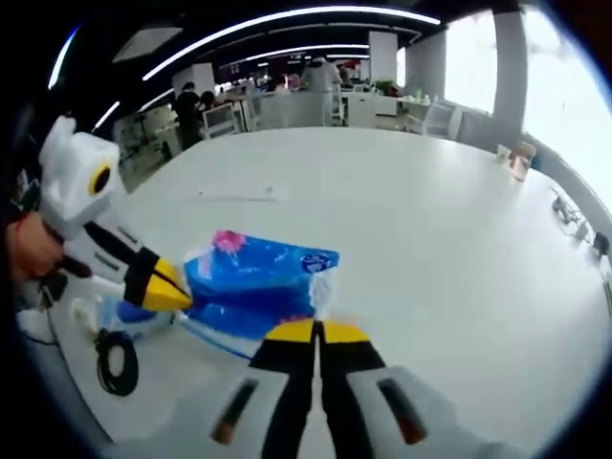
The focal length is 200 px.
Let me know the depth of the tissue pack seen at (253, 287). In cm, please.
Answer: Around 14.1 cm.
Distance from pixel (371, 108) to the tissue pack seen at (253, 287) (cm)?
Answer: I get 300.1 cm.
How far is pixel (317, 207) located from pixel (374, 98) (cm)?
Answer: Roughly 278.5 cm in a straight line.
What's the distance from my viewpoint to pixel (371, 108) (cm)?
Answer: The camera is 238.0 cm from pixel (371, 108).
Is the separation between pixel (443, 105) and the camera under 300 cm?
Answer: yes
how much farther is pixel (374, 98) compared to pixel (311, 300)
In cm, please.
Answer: Around 215.5 cm, I think.
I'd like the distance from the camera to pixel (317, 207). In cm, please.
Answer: It's 36.7 cm away.
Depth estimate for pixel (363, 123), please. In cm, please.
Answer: It's roughly 254.2 cm from the lens.
